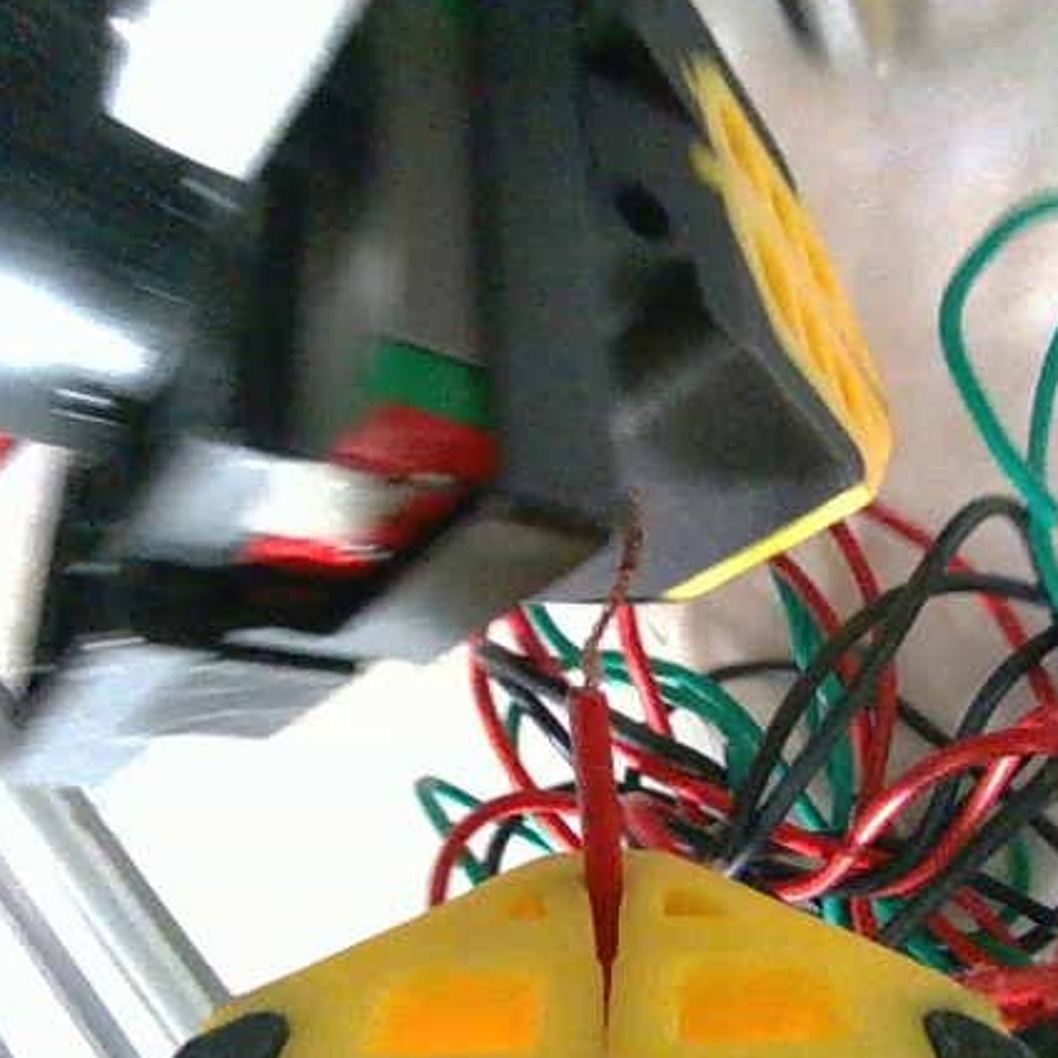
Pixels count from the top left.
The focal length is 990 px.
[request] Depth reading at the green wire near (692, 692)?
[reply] 182 millimeters
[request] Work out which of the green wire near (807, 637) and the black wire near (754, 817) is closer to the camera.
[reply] the black wire
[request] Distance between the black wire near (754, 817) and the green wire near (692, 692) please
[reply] 38 millimeters
